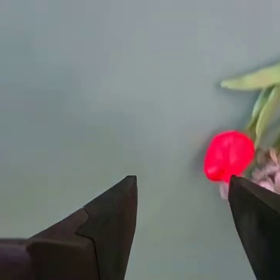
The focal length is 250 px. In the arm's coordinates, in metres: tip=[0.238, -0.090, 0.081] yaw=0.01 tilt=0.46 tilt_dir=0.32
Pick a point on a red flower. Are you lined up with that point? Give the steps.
Red flower: at (229, 155)
Where the gripper would land: (127, 146)
Error right in the picture ≈ 0.069 m
Error up in the picture ≈ -0.009 m
Picture right, in the arm's axes = (cos(yaw), sin(yaw)) = (cos(0.01), sin(0.01)) = (1.000, 0.010)
Picture up, in the arm's axes = (-sin(yaw), cos(yaw)) = (-0.010, 1.000)
Move = error right × picture right + error up × picture up = 0.069 × (1.000, 0.010) + (-0.009) × (-0.010, 1.000) = (0.069, -0.008) m
Goal = tip + move = (0.238, -0.090) + (0.069, -0.008) = (0.307, -0.098) m
Distance to move = √(0.069² + (-0.008)²) = 0.069 m
Lined up (within 0.02 m)? 0.069 ≥ 0.02, so no
